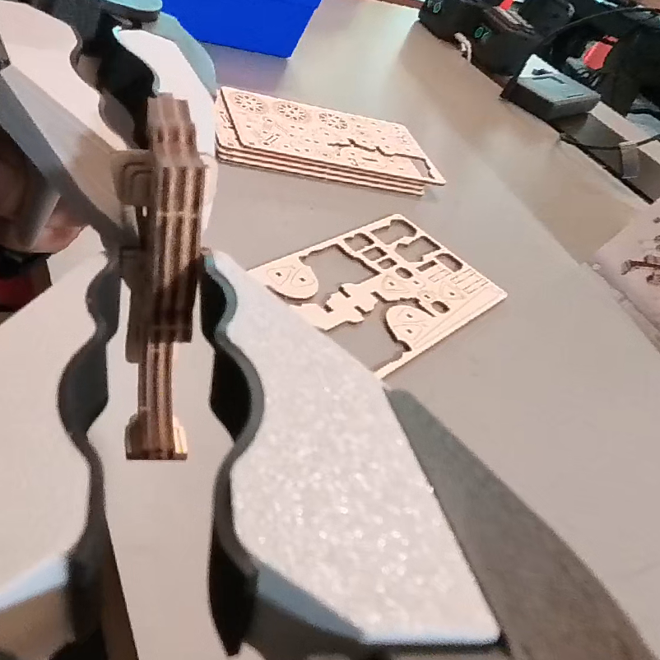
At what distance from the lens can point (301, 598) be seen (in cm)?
6.9

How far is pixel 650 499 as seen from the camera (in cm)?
37.5

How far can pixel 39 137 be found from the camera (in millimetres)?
154

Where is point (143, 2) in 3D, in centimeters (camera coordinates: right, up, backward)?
(-6.9, 11.9, -22.5)

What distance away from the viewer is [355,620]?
68 mm

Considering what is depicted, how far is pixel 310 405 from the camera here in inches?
3.67

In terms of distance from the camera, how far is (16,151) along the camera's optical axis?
19.6cm

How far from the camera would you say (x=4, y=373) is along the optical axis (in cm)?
8.7

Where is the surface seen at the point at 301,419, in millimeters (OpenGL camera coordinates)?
(-5, -11, -90)

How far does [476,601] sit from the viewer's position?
0.07m

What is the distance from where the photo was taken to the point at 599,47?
341.8 cm
